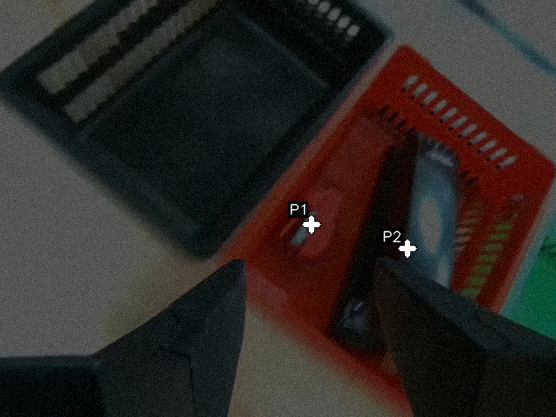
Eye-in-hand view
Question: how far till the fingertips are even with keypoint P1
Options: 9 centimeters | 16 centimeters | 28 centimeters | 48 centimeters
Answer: 9 centimeters

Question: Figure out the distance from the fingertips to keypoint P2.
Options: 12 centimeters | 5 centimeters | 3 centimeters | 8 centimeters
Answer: 8 centimeters

